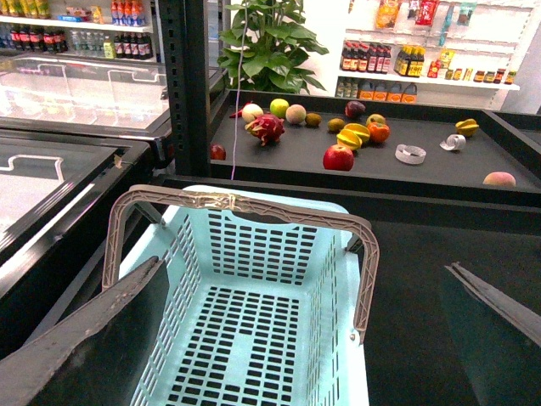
lens-to-point at (x=104, y=140) distance: 82.9 centimetres.
the point at (x=140, y=188) → the point at (x=244, y=123) length: 109.9 centimetres.
the point at (x=158, y=363) observed depth: 48.6 centimetres.
the point at (x=140, y=188) depth from viewpoint: 35.6 centimetres.
distance camera to the point at (x=289, y=238): 60.5 centimetres.
front-most of the point at (x=485, y=295), the point at (x=244, y=123): The point at (x=485, y=295).
